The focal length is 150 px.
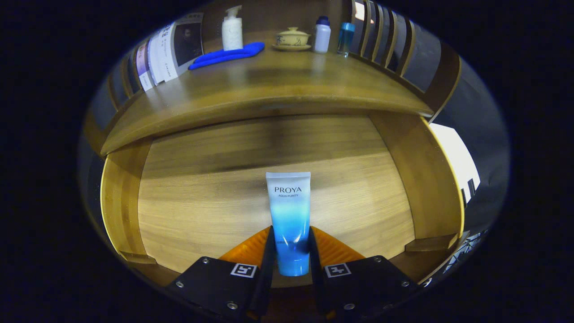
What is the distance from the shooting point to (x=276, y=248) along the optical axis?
0.384 feet

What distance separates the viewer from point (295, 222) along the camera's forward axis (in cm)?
12.2

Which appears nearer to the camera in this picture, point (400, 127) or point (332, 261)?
point (332, 261)

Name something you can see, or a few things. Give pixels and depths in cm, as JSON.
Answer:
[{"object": "open drawer", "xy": [188, 197], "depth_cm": 17.5}, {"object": "desk", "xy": [269, 89], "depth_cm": 11.4}, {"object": "blue tube", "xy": [289, 215], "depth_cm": 12.3}]

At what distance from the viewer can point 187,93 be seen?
12.0 cm

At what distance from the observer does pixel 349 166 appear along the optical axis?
214 millimetres

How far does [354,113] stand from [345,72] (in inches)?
4.98

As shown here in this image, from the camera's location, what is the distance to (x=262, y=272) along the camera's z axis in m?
0.06

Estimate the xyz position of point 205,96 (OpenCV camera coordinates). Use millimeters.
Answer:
(-85, -82, 112)

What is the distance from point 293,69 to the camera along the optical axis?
146 millimetres

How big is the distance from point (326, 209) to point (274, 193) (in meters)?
0.09

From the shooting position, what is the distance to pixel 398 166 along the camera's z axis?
0.674ft

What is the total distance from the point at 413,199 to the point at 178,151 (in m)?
0.42

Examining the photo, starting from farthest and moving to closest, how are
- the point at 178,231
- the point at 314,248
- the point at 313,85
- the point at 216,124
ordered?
the point at 216,124 > the point at 178,231 > the point at 313,85 > the point at 314,248

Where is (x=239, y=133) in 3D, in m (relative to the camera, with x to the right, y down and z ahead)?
(-0.089, -0.068, 0.238)

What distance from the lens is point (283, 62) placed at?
16.5cm

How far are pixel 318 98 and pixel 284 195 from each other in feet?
0.33

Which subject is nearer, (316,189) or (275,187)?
(275,187)
